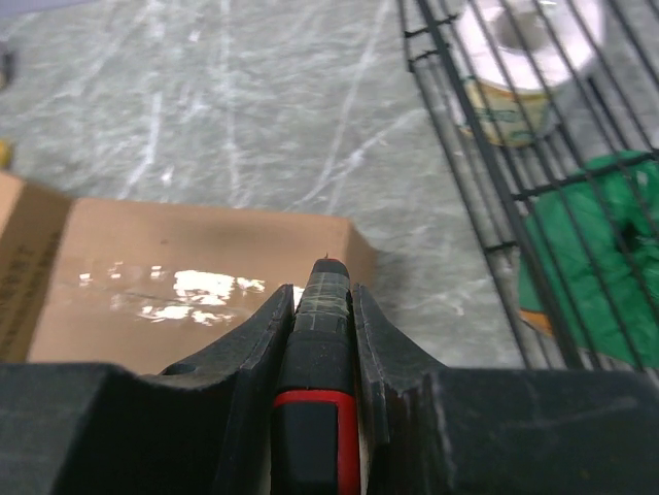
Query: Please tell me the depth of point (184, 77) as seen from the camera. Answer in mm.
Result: 517 mm, roughly.
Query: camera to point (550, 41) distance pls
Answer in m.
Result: Approximately 0.286 m.
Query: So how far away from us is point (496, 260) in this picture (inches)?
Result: 14.2 in, roughly.
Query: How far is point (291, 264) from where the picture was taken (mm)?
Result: It's roughly 300 mm from the lens.
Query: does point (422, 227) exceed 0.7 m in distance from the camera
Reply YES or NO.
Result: NO
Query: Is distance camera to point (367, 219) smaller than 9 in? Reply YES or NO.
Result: NO
